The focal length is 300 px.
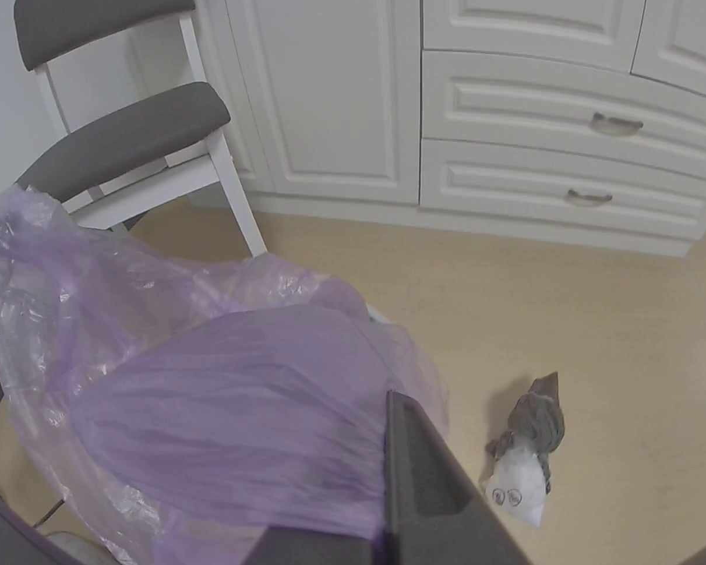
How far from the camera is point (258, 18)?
455 mm

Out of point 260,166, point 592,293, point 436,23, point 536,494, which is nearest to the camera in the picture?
point 536,494

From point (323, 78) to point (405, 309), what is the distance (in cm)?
50.8

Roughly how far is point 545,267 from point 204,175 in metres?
0.721

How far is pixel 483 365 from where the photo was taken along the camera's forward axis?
0.521 metres

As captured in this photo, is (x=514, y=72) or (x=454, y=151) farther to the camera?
(x=454, y=151)

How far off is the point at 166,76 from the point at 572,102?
3.059ft

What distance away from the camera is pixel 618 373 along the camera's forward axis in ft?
1.473

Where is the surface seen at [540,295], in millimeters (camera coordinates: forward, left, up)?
(595, -409, -36)

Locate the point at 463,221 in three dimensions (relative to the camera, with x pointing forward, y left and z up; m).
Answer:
(0.722, -0.280, 0.151)

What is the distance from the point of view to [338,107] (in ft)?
1.881

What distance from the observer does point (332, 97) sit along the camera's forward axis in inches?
22.01

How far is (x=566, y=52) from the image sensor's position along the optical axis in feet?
1.154

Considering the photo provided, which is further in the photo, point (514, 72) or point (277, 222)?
point (277, 222)

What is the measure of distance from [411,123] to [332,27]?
0.248 metres

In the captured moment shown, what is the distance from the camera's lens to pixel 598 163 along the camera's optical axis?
1.566 ft

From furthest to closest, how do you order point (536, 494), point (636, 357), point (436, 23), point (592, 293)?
point (592, 293)
point (636, 357)
point (436, 23)
point (536, 494)

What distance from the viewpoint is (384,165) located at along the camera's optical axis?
655mm

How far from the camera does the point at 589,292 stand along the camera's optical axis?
22.61 inches

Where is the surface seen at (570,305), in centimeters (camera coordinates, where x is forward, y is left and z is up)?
(56.4, -46.9, -6.2)

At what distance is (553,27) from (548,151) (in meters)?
0.243

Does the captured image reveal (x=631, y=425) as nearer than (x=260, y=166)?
Yes

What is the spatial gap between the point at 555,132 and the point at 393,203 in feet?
1.351
